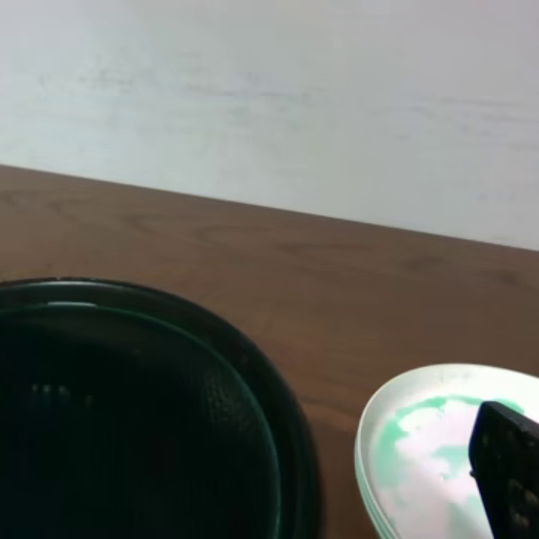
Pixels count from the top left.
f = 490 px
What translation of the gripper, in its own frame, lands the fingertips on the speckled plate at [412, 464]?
108 millimetres to the right / 148 millimetres down / 135 millimetres forward
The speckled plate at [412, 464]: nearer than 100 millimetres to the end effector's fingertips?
no
